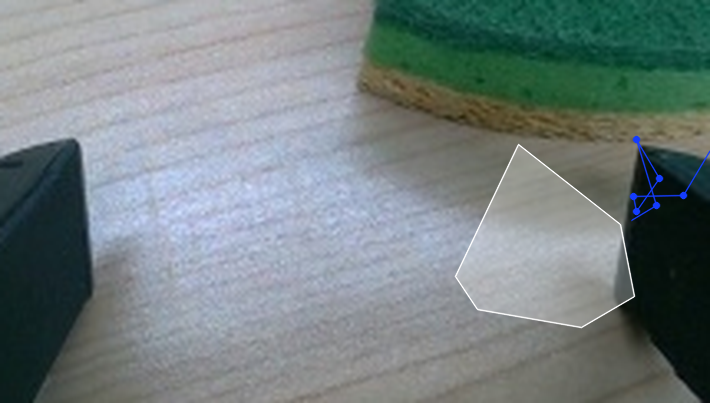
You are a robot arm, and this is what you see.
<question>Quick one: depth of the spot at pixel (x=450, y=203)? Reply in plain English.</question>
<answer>As far as I can tell, the spot at pixel (x=450, y=203) is 11.4 centimeters from the camera.</answer>
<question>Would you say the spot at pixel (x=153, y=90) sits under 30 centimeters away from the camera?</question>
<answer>Yes.</answer>
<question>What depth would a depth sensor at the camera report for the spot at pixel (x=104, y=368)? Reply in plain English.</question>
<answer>From the lens, the spot at pixel (x=104, y=368) is about 9.9 centimeters away.</answer>
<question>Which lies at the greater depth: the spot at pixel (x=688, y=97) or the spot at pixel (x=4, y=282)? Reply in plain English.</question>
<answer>In this photo, of the spot at pixel (x=688, y=97) and the spot at pixel (x=4, y=282), the more distant one is the spot at pixel (x=688, y=97).</answer>
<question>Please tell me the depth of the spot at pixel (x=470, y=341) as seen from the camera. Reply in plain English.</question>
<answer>The distance between the lens and the spot at pixel (x=470, y=341) is 10.6 centimeters.</answer>
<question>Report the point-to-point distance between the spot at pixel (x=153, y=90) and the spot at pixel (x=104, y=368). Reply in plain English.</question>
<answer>In the real scene, the spot at pixel (x=153, y=90) and the spot at pixel (x=104, y=368) are separated by 4.6 centimeters, point to point.</answer>
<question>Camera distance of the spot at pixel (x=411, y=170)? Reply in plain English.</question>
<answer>From the viewpoint of this photo, the spot at pixel (x=411, y=170) is 11.6 centimeters away.</answer>
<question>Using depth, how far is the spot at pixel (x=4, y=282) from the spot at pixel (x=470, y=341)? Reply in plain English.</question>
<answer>From the spot at pixel (x=4, y=282) to the spot at pixel (x=470, y=341) it is 6.4 centimeters.</answer>
